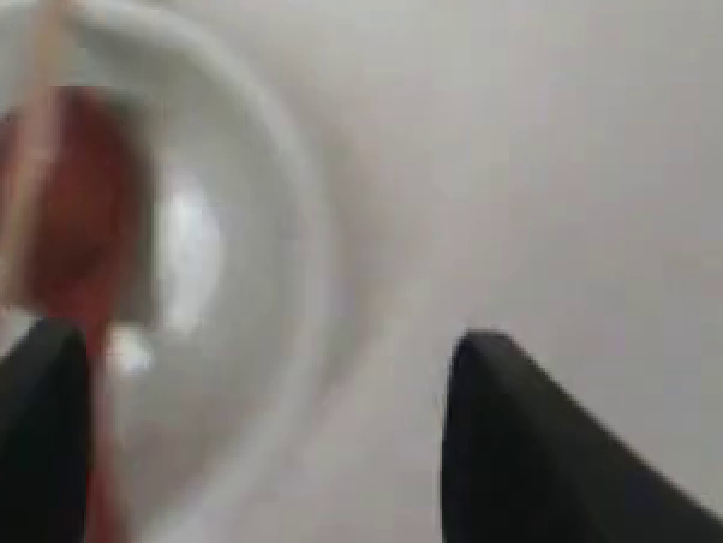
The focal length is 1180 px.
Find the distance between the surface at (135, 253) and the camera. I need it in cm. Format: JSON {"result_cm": 29.9}
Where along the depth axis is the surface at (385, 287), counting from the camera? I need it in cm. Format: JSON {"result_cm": 30.0}
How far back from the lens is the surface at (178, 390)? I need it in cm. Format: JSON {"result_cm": 29.7}
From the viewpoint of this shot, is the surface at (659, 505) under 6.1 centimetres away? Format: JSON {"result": false}
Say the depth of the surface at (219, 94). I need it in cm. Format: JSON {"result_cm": 27.3}
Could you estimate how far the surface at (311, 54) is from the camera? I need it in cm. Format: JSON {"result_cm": 29.3}
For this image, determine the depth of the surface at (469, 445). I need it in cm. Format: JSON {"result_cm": 11.1}
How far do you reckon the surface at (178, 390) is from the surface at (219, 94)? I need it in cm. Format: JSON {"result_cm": 7.5}
